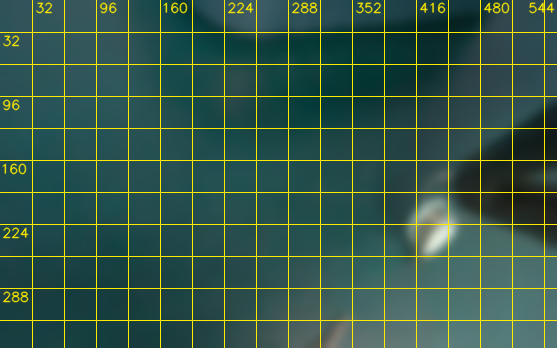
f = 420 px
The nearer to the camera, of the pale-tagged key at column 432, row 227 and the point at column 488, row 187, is the point at column 488, row 187.
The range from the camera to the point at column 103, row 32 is twenty-one centimetres.
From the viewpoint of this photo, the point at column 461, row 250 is twenty-two centimetres away.
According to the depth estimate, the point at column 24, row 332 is seventeen centimetres from the camera.
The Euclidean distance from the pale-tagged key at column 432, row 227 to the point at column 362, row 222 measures three centimetres.
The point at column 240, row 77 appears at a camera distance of twenty-two centimetres.
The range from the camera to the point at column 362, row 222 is twenty-one centimetres.
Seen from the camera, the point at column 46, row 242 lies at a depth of eighteen centimetres.
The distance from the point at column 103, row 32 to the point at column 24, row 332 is twelve centimetres.
